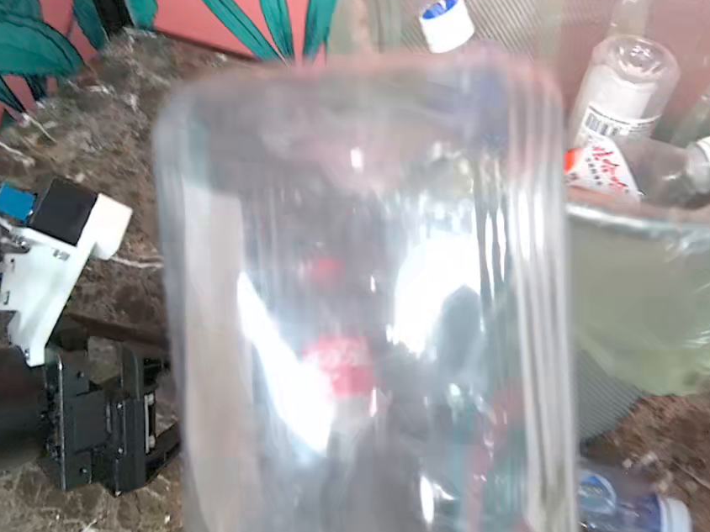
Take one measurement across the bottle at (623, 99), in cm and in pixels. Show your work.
Physical span ≈ 5.6 cm
Endpoints: (582, 83), (661, 114)
Span in pixels = √((661 - 582)² + (114 - 83)²) = 85 px
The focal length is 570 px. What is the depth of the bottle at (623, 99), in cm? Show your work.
Depth = focal length · physical span / span in pixels = 570 · 5.6 / 85 = 37.6 cm
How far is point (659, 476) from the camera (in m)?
0.421
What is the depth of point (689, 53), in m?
0.374
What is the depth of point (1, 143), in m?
0.632
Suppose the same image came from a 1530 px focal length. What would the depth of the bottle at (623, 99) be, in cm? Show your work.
Depth = focal length · physical span / span in pixels = 1530 · 5.6 / 85 = 100.8 cm
